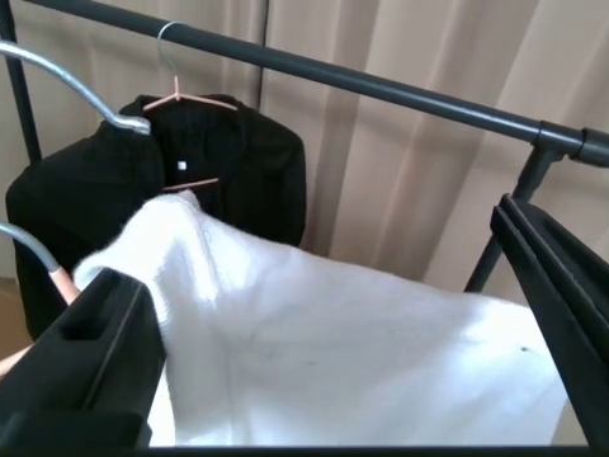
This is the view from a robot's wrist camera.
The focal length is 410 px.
Let me know the depth of the surface at <349, 144>. Measure in cm. Answer: 73.3 centimeters.
Is the distance from the camera to the surface at <416, 152> greater than the distance to the surface at <230, 172>? Answer: Yes.
Farther one, the surface at <227, 161> or the surface at <275, 229>? Answer: The surface at <275, 229>.
The surface at <97, 55> is how far from the camera (cm)? Answer: 75.7 centimeters.
What's the distance to the surface at <316, 178> from the camera position (cm)? Answer: 78.7 centimeters.
